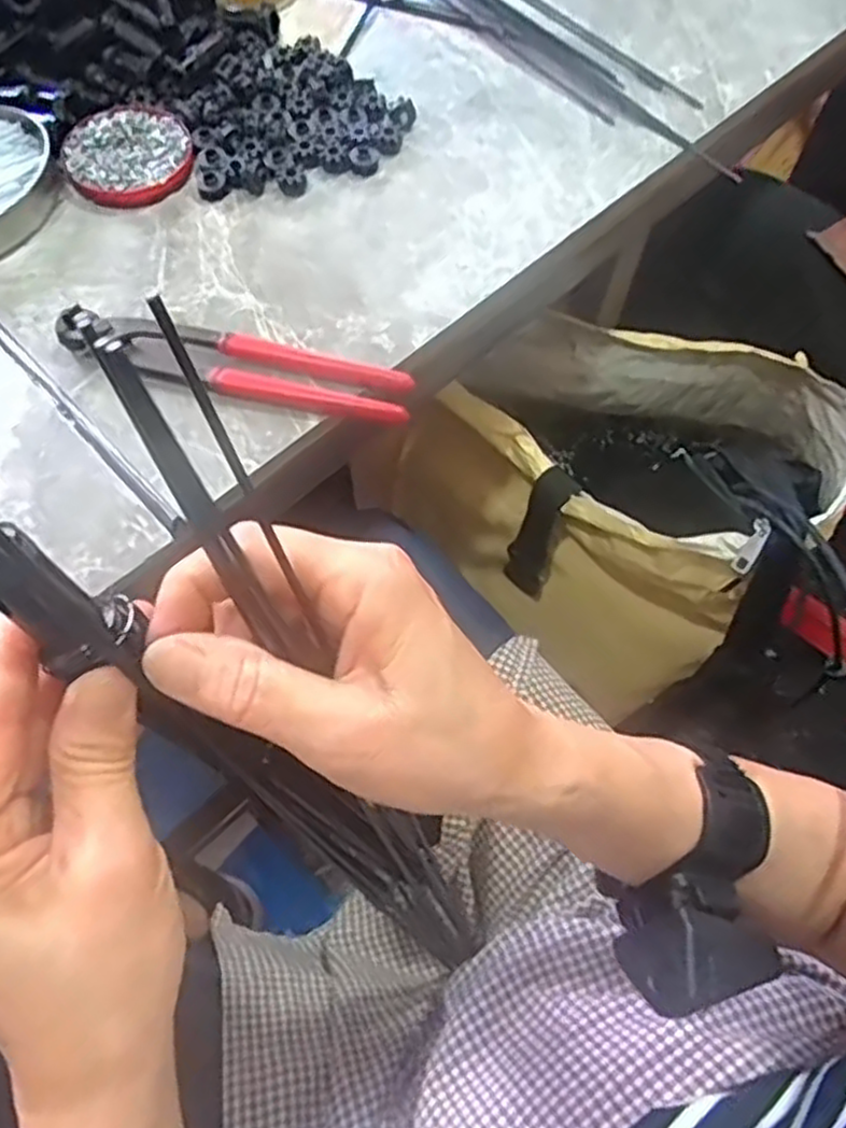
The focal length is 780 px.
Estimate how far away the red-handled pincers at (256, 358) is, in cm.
43.6
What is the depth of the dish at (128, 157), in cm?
51.2
